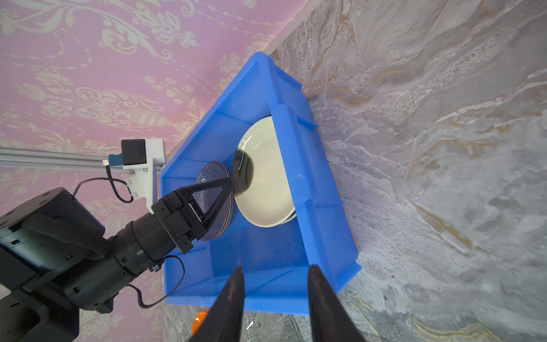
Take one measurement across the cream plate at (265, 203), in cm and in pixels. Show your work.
Physical span ≈ 14.7 cm
Opposite edges: (246, 131), (270, 226)
Apparent span = √((270 - 246)² + (226 - 131)²) = 98 px
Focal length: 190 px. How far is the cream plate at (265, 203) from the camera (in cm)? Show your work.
Depth = focal length · physical span / apparent span = 190 · 14.7 / 98 = 28.5 cm
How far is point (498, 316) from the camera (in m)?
0.145
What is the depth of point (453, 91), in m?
0.172
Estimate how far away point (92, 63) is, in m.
0.346
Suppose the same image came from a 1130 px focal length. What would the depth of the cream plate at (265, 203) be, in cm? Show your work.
Depth = focal length · physical span / apparent span = 1130 · 14.7 / 98 = 169.5 cm
